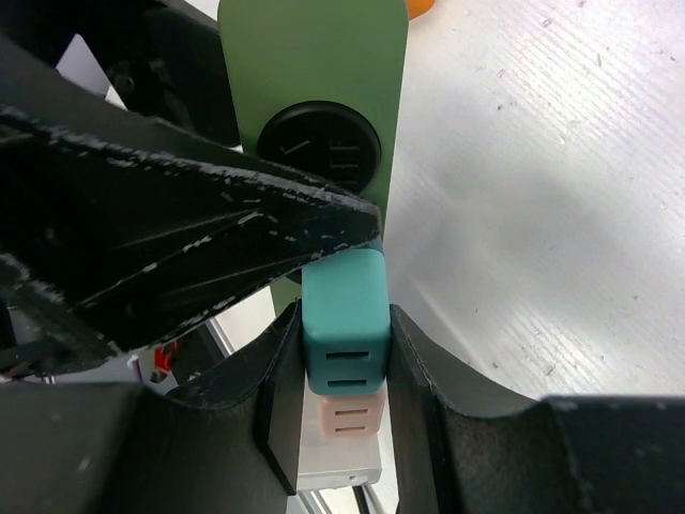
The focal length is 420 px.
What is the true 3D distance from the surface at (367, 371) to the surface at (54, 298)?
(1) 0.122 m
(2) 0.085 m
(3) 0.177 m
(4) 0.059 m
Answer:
2
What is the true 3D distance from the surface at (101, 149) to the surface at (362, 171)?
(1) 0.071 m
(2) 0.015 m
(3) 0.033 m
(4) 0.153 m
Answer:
1
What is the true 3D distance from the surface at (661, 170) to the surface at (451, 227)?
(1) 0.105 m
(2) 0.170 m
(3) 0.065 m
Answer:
1
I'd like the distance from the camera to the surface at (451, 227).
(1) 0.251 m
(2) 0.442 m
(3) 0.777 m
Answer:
1
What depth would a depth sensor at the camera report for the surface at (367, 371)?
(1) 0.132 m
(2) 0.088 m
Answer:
1
